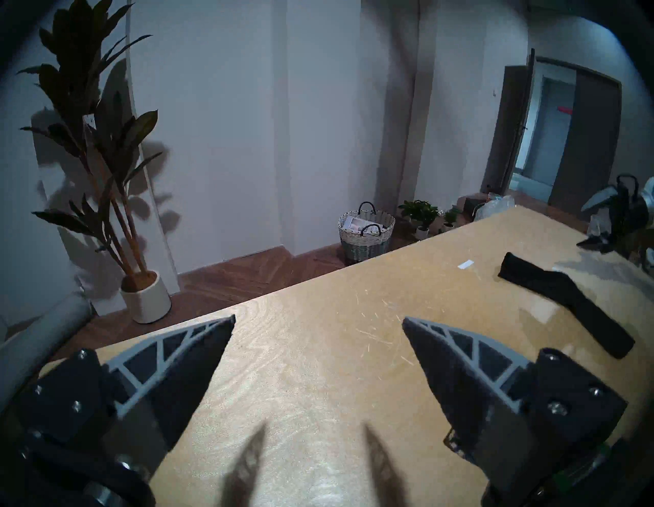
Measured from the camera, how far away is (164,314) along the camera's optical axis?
1.28m

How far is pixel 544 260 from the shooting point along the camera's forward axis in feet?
1.51

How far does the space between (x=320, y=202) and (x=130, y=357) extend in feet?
5.74

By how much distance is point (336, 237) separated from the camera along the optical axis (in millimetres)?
2017

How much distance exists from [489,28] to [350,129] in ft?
8.27

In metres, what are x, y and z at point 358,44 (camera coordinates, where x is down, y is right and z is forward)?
(-1.284, 0.228, 1.380)

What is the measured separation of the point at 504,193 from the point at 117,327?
480.3 centimetres

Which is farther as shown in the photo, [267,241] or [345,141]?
[267,241]

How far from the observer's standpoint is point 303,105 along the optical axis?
4.574ft

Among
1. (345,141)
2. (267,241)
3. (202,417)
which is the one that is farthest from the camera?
(267,241)

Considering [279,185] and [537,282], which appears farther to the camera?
[279,185]

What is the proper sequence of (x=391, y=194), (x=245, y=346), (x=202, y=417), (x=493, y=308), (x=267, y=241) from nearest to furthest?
(x=202, y=417)
(x=245, y=346)
(x=493, y=308)
(x=267, y=241)
(x=391, y=194)

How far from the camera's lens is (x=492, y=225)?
23.54 inches

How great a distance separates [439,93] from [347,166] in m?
1.10

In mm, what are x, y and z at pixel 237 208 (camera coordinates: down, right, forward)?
(-292, -566, 1654)

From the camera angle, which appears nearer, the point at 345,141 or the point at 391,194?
the point at 345,141

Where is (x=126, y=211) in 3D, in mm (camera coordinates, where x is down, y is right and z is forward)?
(-191, -926, 1073)

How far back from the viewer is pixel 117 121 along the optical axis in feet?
2.98

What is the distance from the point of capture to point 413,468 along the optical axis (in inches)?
7.00

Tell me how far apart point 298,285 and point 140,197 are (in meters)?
1.21

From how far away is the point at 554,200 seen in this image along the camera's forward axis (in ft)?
10.25

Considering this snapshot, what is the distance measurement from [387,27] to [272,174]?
56.66 inches

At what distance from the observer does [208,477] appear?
6.53 inches
